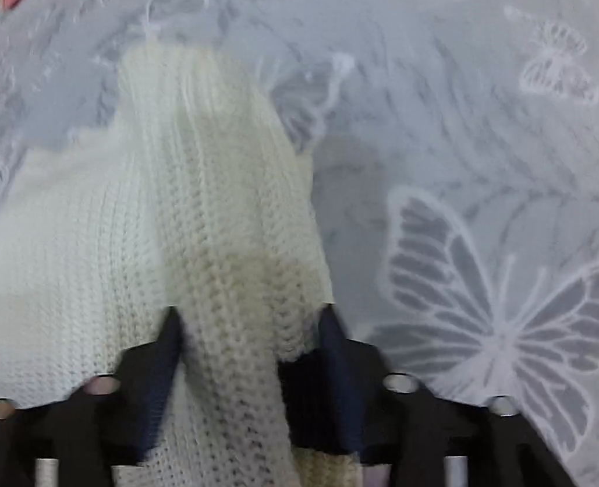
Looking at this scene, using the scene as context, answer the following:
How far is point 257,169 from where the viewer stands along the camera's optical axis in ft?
0.44

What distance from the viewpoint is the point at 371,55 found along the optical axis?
0.20 m

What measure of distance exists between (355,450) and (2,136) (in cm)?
54.5

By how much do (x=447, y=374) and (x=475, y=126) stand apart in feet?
0.41

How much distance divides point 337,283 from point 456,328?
6.2cm

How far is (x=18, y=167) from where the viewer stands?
0.31 metres

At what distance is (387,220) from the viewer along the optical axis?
6.90 inches

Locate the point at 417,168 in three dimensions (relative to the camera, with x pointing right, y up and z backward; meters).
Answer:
(0.061, 0.037, -0.176)

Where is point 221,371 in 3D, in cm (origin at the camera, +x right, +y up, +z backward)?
(-2.3, -3.9, -10.2)

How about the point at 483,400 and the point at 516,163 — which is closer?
the point at 483,400

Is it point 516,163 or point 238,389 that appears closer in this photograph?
point 238,389

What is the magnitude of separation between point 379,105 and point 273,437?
0.17 m

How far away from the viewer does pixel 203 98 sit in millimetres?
137

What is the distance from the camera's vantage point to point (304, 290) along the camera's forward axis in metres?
0.12

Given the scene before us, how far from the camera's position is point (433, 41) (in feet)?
0.62

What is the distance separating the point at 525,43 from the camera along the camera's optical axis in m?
0.17

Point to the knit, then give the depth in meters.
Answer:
[190, 215], 0.119 meters

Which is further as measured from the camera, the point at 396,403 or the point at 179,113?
the point at 179,113
